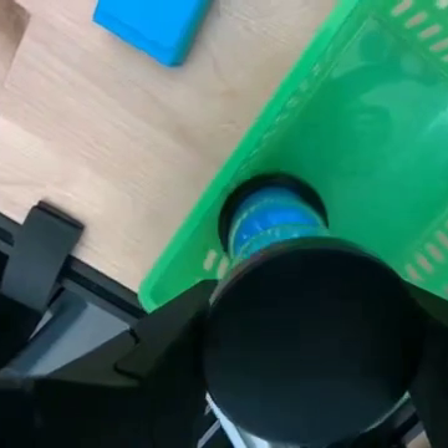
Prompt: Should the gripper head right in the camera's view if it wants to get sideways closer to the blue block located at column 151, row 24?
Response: no

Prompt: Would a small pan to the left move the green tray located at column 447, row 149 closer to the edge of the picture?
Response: yes

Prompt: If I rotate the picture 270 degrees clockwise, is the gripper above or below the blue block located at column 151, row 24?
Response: above

